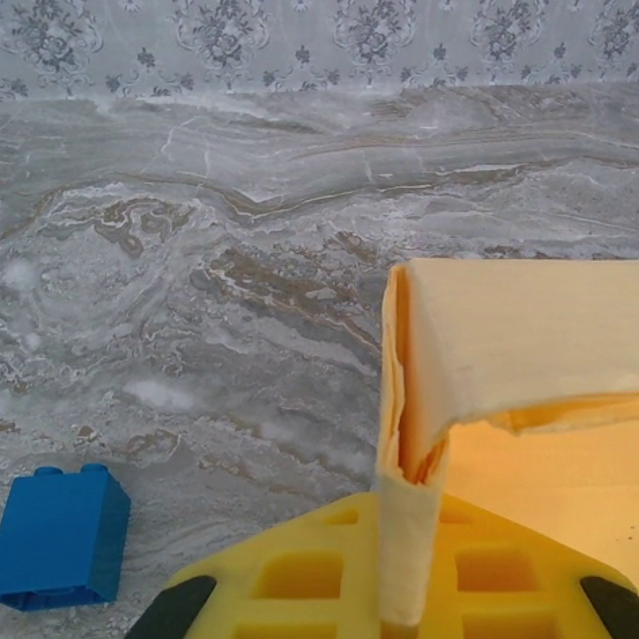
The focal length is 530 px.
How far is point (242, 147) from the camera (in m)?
0.363
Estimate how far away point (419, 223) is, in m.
0.338
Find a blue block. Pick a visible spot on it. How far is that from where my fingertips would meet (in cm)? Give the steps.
Where the fingertips would meet: at (396, 523), depth ≈ 9.3 cm
Blue block: at (57, 535), depth ≈ 17.7 cm
Ahead = object depth - fingertip depth = 17.7 - 9.3 = 8.4 cm
Right of the fingertips ≈ -11.3 cm
Down from the fingertips ≈ 3.6 cm
Distance = √(ahead² + right² + down²) = √(8.4² + (-11.3)² + 3.6²) = 14.5 cm
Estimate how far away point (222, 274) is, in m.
0.293
